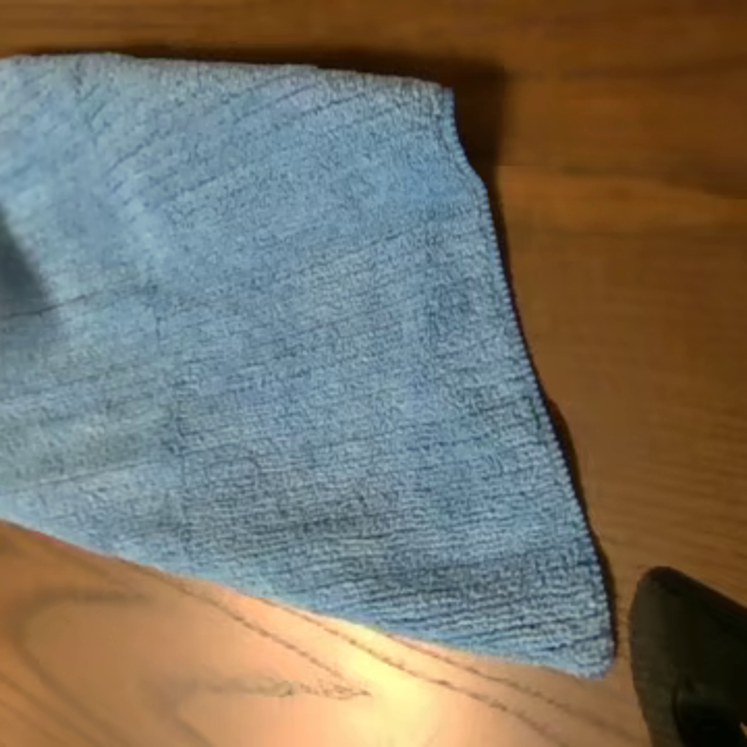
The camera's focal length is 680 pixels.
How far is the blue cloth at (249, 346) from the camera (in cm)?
26.1
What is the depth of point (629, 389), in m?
0.21
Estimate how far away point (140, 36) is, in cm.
28.3
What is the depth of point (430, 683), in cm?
24.6
